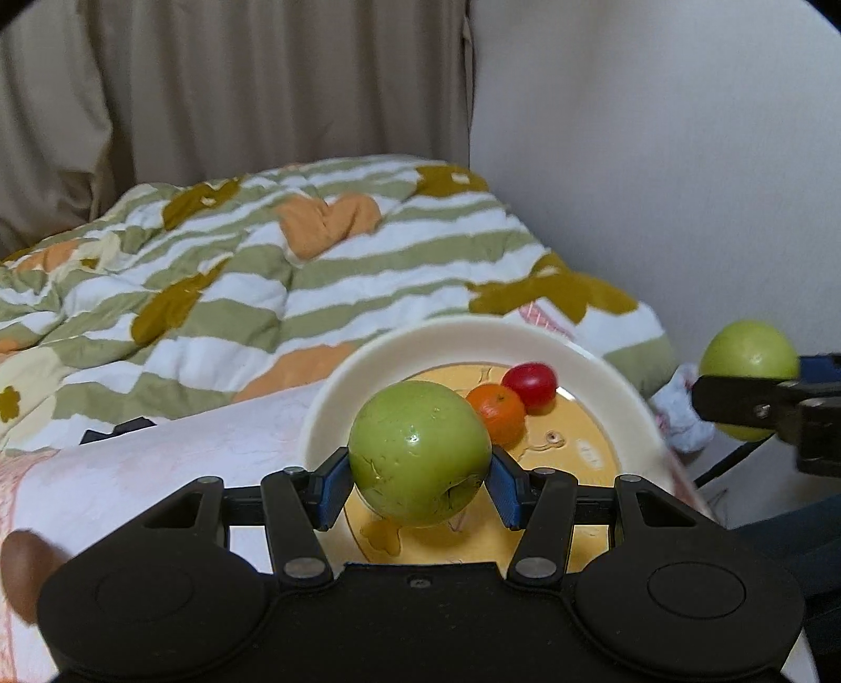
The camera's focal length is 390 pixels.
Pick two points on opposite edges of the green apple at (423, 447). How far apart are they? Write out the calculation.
Physical size ≈ 4.8 cm
Edge pixels: (361, 493), (474, 411)
Apparent size = sqrt((474 - 361)^2 + (493 - 411)^2) = 140 px
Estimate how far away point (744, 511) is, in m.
0.508
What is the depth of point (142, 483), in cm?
19.5
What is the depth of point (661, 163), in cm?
53.9
